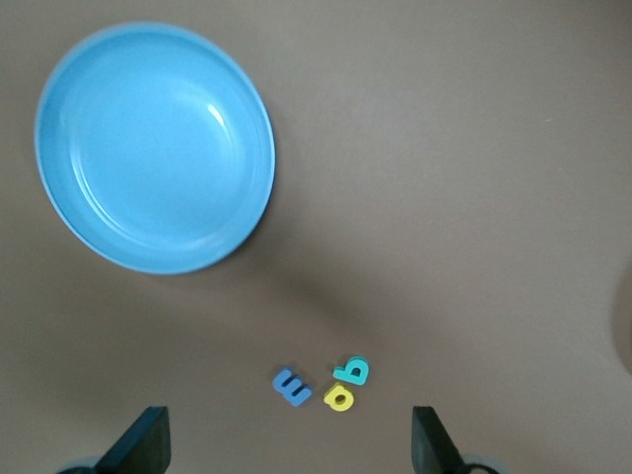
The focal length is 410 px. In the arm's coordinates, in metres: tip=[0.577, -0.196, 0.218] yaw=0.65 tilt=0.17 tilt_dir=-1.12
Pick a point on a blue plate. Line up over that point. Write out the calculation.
Blue plate: pixel (153, 147)
Going straight down, the gripper lands at: (314, 267)
Offset right in the image ~ -0.136 m
Offset up in the image ~ 0.111 m
Image right, in the arm's axes = (cos(yaw), sin(yaw)) = (cos(0.65), sin(0.65)) = (0.796, 0.605)
Image up, in the arm's axes = (-sin(yaw), cos(yaw)) = (-0.605, 0.796)
Move = offset right * image right + offset up * image up = -0.136 * (0.796, 0.605) + 0.111 * (-0.605, 0.796) = (-0.175, 0.006) m
Target = tip + move = (0.577, -0.196) + (-0.175, 0.006) = (0.402, -0.190) m
Distance to move = sqrt((-0.175)**2 + 0.006**2) = 0.175 m
Lined up before moving (within 0.02 m)? 0.175 >= 0.02, so no
